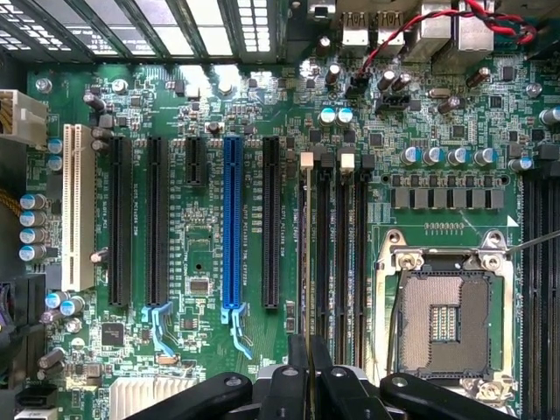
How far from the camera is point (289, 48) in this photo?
190 millimetres

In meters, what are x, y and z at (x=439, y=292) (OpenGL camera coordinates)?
(0.088, -0.043, -0.188)

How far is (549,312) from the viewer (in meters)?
0.19

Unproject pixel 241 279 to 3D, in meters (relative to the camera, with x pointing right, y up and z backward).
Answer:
(-0.021, -0.036, -0.190)

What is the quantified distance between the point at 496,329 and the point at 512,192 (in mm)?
77

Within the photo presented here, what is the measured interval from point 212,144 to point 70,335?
0.432 ft

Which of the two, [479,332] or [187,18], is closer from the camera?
[187,18]

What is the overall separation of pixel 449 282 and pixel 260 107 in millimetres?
142

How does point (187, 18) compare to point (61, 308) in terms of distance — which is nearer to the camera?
point (187, 18)

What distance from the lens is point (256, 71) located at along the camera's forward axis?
0.19 metres

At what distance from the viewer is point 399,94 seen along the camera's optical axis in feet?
0.60

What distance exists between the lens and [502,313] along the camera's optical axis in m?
0.19

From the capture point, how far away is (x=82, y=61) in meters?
0.19

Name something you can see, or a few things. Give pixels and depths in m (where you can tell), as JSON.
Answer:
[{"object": "motherboard", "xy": [209, 235], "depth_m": 0.190}, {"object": "white latch", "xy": [305, 159], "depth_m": 0.171}, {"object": "CPU socket", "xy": [446, 318], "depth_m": 0.189}, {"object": "ram", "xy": [305, 263]}]

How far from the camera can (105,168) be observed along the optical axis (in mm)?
189

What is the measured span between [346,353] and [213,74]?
170 mm

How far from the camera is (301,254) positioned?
0.623 feet
